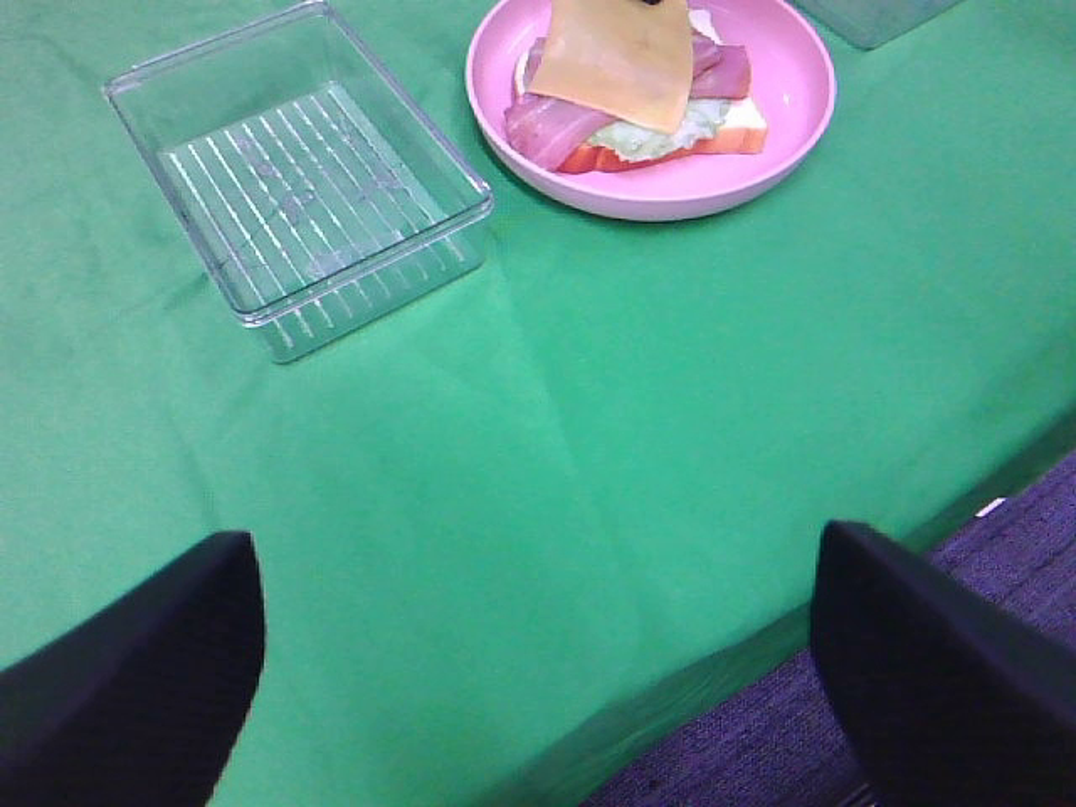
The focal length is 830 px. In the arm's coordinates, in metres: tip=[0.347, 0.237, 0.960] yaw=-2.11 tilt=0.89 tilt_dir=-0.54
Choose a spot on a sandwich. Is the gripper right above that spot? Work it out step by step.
Sandwich: at (632, 83)
Spot straight below the gripper: (521, 752)
Gap right in the image ~ 0.059 m
Gap up in the image ~ 0.335 m
Image right, in the arm's axes = (cos(yaw), sin(yaw)) = (cos(-2.11), sin(-2.11)) = (-0.513, -0.858)
Image up, in the arm's axes = (-sin(yaw), cos(yaw)) = (0.858, -0.513)
Move = gap right * image right + gap up * image up = 0.059 * (-0.513, -0.858) + 0.335 * (0.858, -0.513) = (0.257, -0.222) m
New position = tip + move = (0.347, 0.237) + (0.257, -0.222) = (0.604, 0.015) m
Distance to move = sqrt(0.257**2 + (-0.222)**2) = 0.340 m
Lined up (within 0.02 m)? 0.340 >= 0.02, so no
